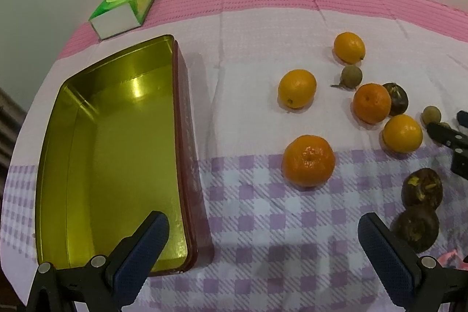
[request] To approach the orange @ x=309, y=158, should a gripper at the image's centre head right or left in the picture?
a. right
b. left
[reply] a
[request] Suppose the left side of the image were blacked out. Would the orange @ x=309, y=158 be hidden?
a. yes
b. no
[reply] b
